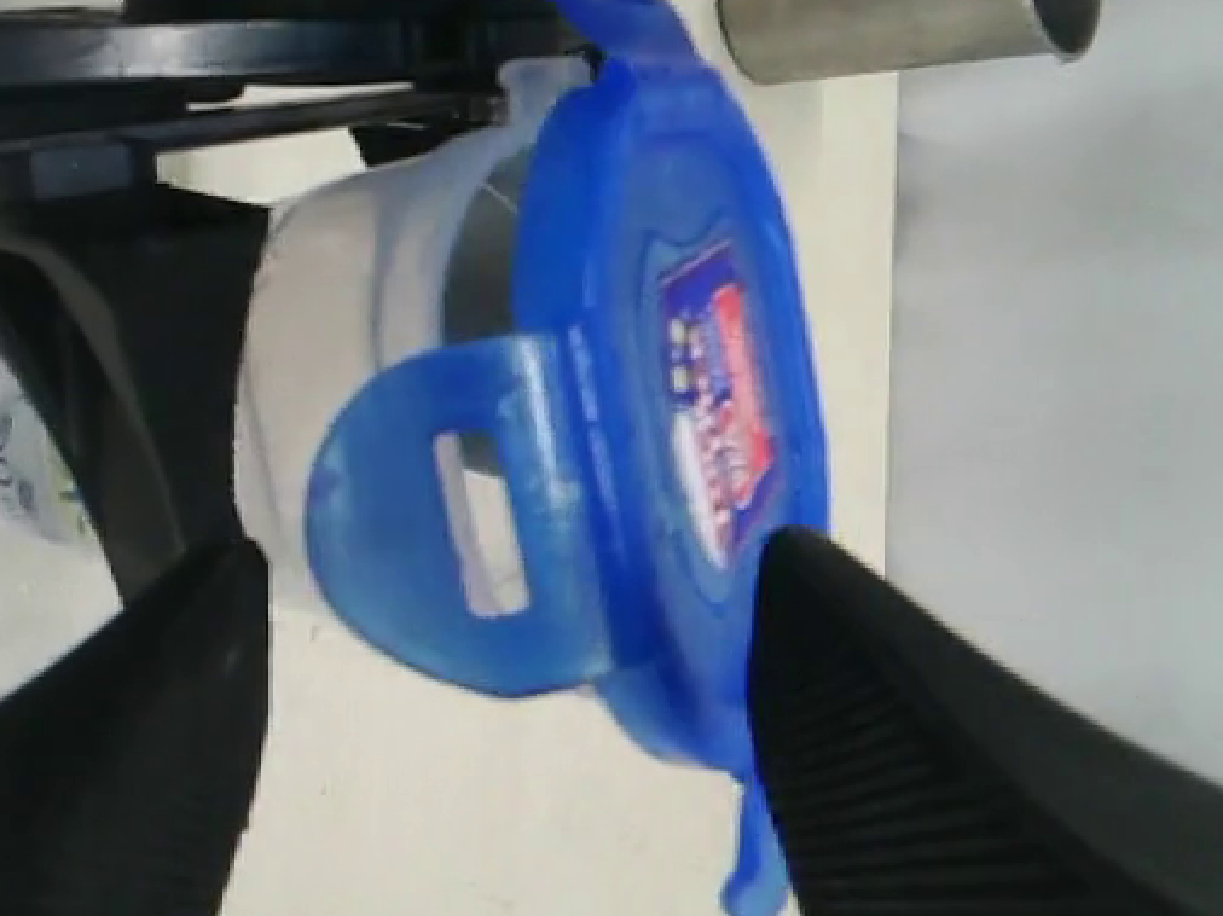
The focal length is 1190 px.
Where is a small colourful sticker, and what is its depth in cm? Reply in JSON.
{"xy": [723, 436], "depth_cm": 14.3}
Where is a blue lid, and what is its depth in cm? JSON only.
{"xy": [648, 412], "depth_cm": 12.5}
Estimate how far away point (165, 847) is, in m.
0.086
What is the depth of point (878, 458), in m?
0.600
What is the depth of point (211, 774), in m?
0.098
